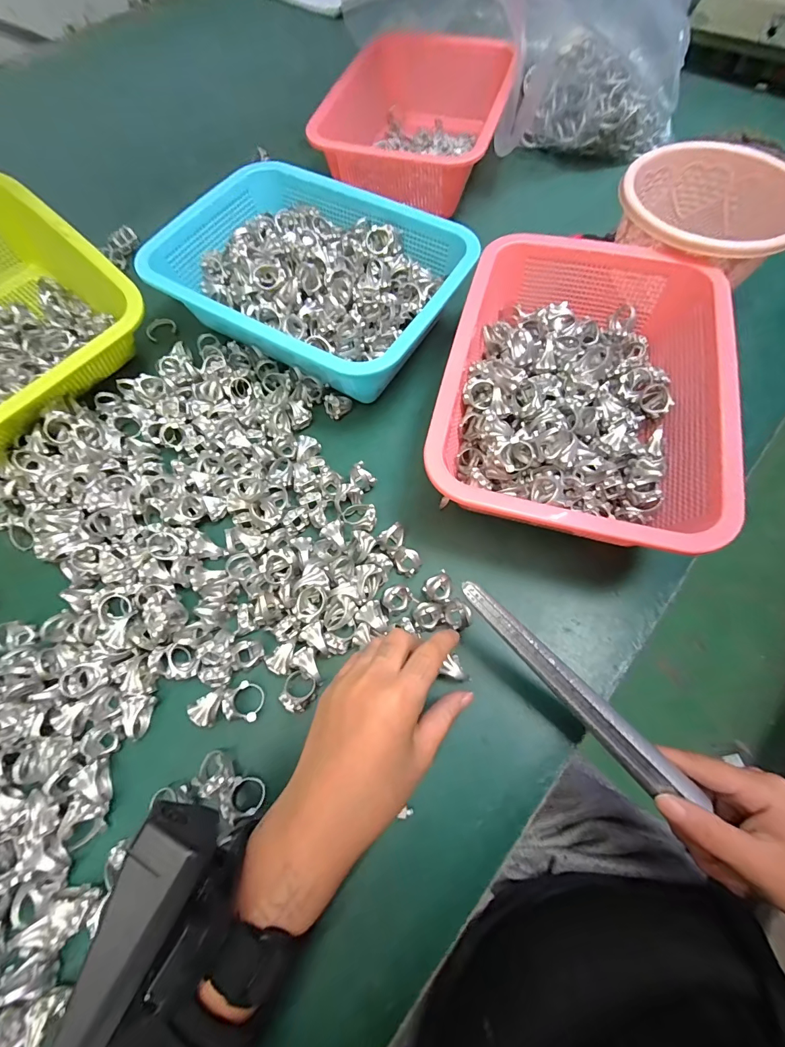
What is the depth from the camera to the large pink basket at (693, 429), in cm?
31.5
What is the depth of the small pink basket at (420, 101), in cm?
47.3
